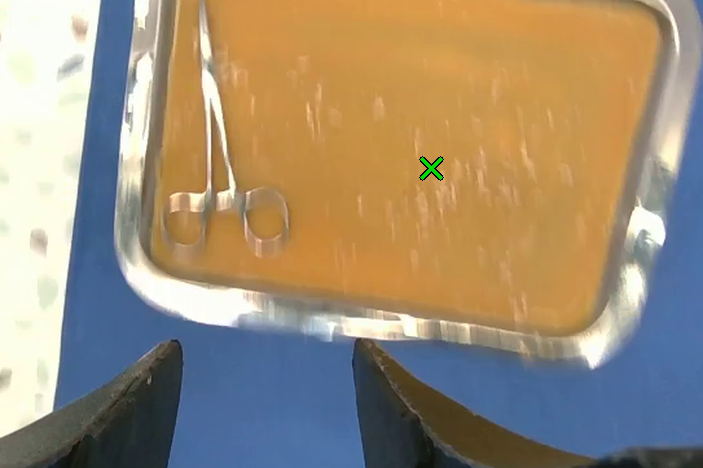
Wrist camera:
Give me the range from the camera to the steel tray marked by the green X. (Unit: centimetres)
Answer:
24.3
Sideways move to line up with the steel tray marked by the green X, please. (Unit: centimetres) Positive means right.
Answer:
7.4
